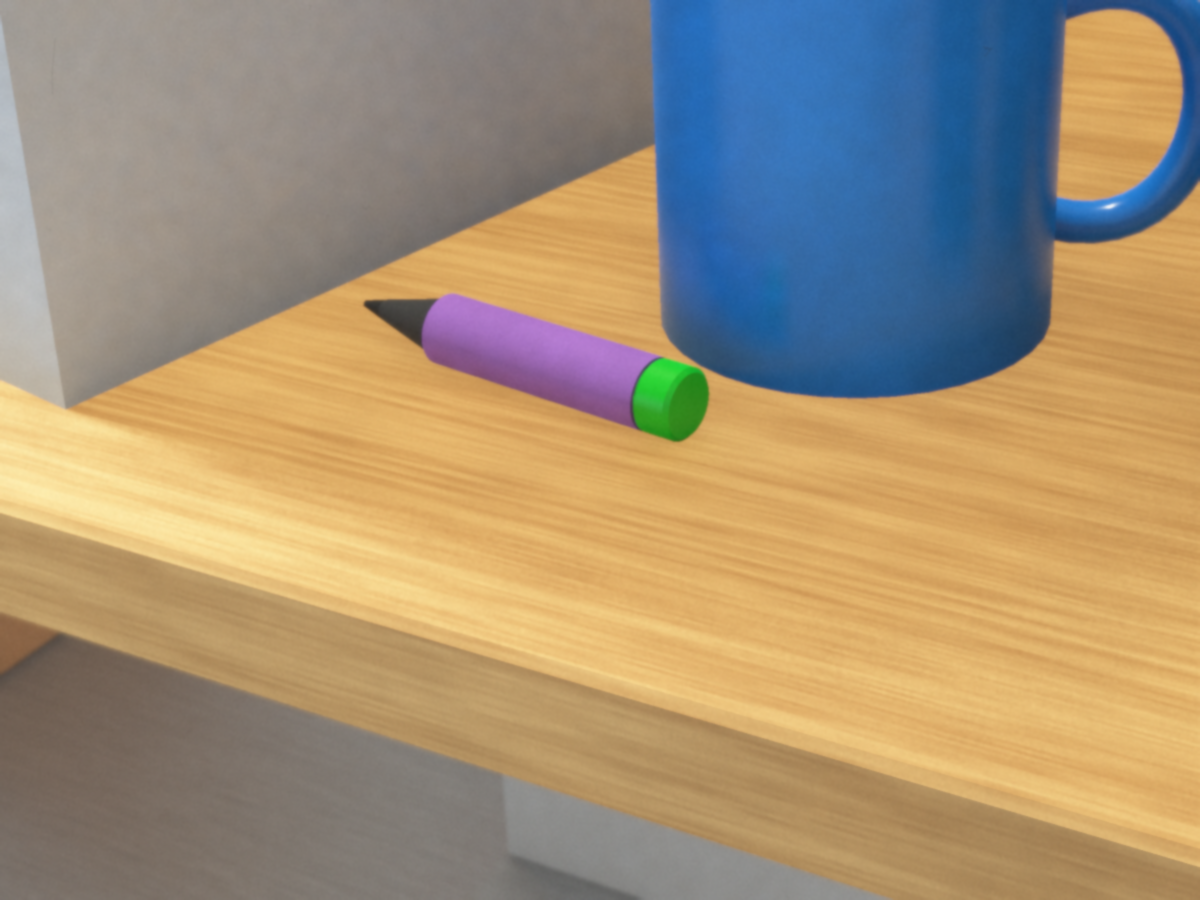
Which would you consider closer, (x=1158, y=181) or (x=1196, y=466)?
(x=1196, y=466)

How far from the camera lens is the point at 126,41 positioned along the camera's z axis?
20.56 inches

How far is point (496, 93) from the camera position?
61.6cm

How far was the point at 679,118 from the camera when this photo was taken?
0.523m

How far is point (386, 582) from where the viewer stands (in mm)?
467

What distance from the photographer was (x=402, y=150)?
0.596m

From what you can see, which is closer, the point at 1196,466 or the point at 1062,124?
the point at 1196,466

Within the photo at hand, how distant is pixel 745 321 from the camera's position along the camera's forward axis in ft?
1.735

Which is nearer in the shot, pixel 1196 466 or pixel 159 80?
pixel 1196 466

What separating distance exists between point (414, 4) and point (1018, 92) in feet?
0.519

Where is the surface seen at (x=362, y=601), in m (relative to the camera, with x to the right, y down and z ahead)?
(-0.046, 0.029, 0.461)

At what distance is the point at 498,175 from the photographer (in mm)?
625

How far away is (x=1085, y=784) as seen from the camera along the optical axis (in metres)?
0.400

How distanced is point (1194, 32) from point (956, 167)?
0.066 m

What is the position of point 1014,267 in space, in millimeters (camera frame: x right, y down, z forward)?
(91, -40, 527)

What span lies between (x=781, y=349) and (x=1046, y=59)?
0.276 feet

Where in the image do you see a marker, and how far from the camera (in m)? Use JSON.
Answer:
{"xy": [554, 363], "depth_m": 0.520}

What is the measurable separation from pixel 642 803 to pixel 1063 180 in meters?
0.263
